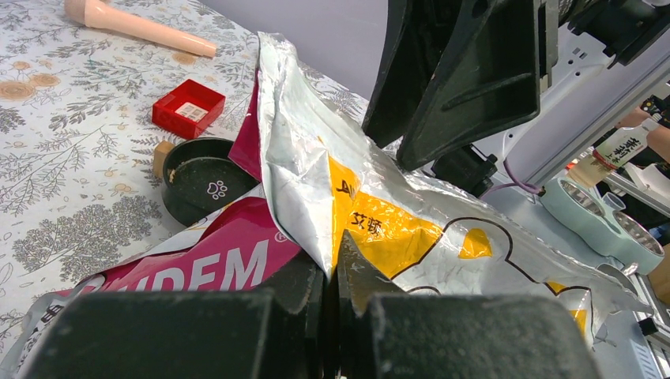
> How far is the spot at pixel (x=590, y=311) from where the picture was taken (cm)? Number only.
20.3
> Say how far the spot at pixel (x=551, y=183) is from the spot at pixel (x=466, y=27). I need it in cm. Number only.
80.8
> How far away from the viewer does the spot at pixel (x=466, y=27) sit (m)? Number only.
0.155
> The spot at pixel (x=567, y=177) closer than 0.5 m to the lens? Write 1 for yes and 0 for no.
0
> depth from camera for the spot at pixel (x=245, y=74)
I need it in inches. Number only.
26.5
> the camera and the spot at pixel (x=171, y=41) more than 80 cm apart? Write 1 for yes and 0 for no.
0
